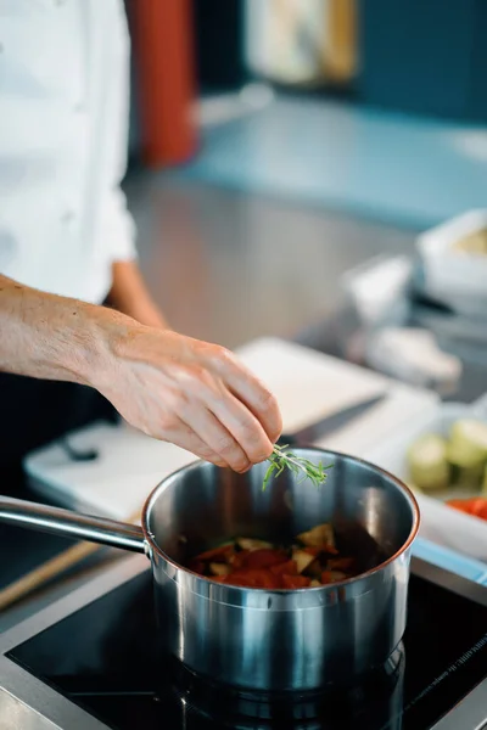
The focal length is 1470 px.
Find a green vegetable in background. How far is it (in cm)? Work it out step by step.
Location: (429, 462)
Opposite edges: (426, 434), (431, 489)
Apparent span = √((431 − 426)² + (489 − 434)²) = 55 px
True span ≈ 4.4 cm
Depth = focal length × true span ÷ apparent span = 1470 × 4.4 ÷ 55 = 117.6 cm
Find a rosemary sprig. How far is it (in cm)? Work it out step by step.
Location: (294, 466)
Opposite edges: (269, 462), (325, 472)
Apparent span = √((325 − 269)² + (472 − 462)²) = 57 px
True span ≈ 3.8 cm
Depth = focal length × true span ÷ apparent span = 1470 × 3.8 ÷ 57 = 98.0 cm
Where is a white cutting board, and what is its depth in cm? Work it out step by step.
Location: (160, 459)
Opposite edges: (35, 484), (430, 393)
Apparent span = √((430 − 35)² + (484 − 393)²) = 405 px
True span ≈ 36.9 cm
Depth = focal length × true span ÷ apparent span = 1470 × 36.9 ÷ 405 = 133.9 cm
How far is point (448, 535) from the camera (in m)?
1.09
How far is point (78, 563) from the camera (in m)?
1.08
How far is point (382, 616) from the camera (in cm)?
90.2
